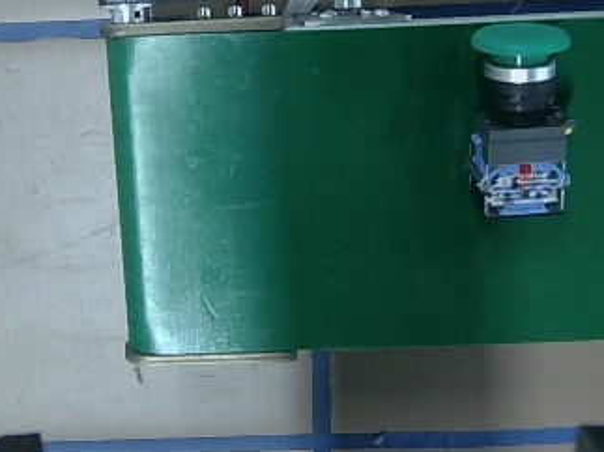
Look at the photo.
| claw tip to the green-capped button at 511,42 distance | 9.6 inches |
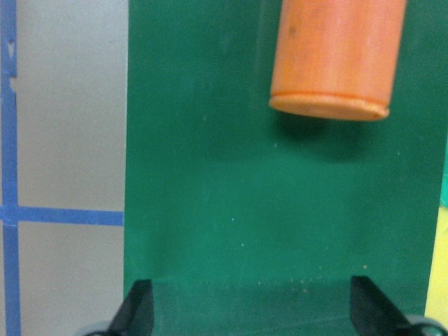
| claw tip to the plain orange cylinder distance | 4.4 inches |
